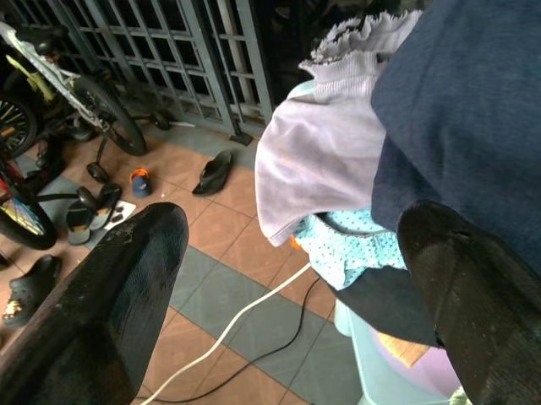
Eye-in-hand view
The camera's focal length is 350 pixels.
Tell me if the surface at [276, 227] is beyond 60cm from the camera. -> no
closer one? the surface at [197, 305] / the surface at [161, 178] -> surface at [197, 305]
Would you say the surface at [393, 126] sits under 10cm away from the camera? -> no
